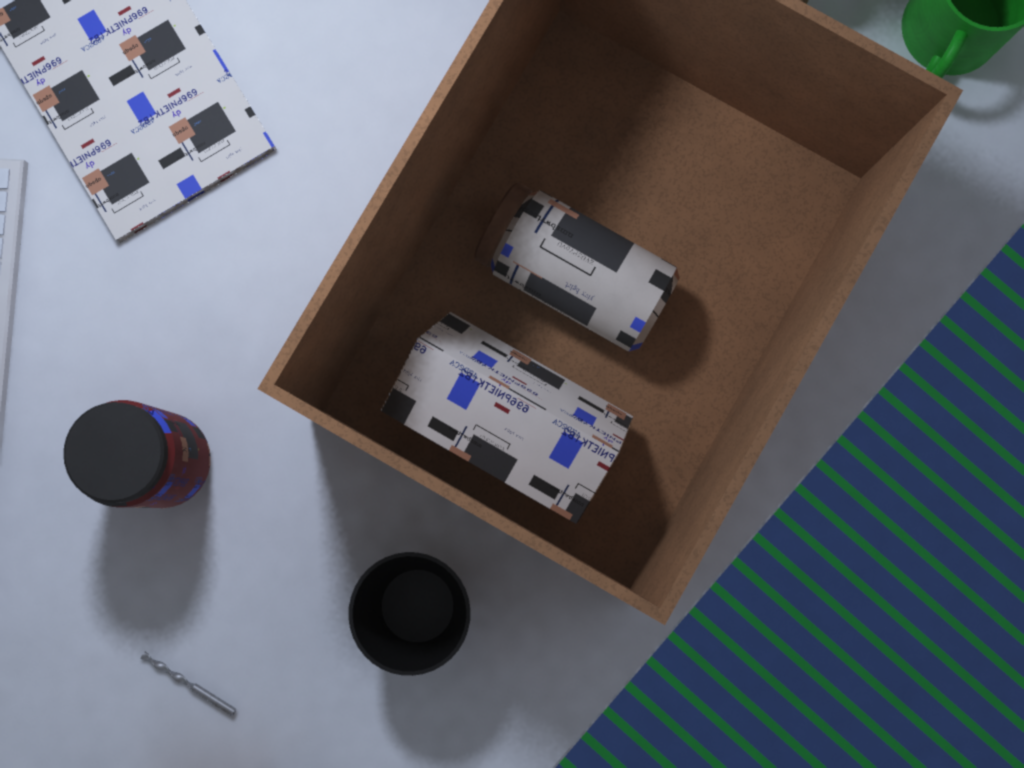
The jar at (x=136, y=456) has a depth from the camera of 0.927 m.
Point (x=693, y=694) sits 1.772 m from the camera.
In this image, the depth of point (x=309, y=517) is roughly 1.060 m.
